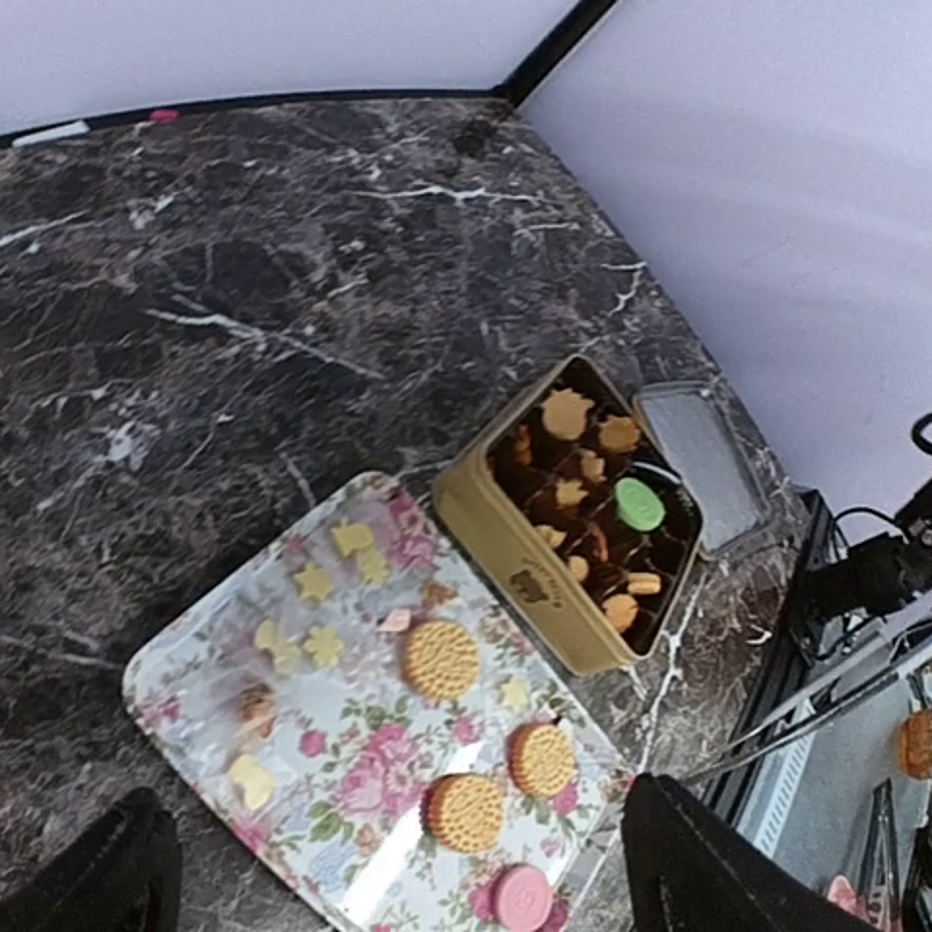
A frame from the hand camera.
Q1. If you edit the photo so the green cookie at x=641, y=505 and the golden cookie at x=441, y=651 trade places, would the green cookie at x=641, y=505 then be on the left or right of the golden cookie at x=441, y=651?
A1. Left.

Q2. In a top-to-bottom list of what's in the photo, would the golden cookie at x=441, y=651 be placed after the green cookie at x=641, y=505?
A2. Yes.

